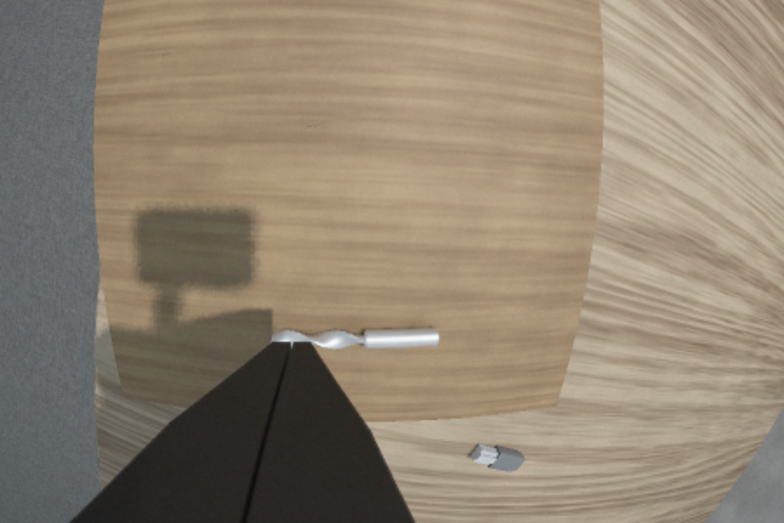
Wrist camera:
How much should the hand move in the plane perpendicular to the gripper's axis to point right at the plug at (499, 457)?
right by 0.129 m, then down by 0.136 m
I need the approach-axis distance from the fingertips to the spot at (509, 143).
about 0.079 m
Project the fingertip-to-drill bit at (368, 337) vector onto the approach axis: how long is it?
about 0.070 m
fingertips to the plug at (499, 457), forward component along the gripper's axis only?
about 0.065 m
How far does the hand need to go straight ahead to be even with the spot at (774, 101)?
about 0.073 m
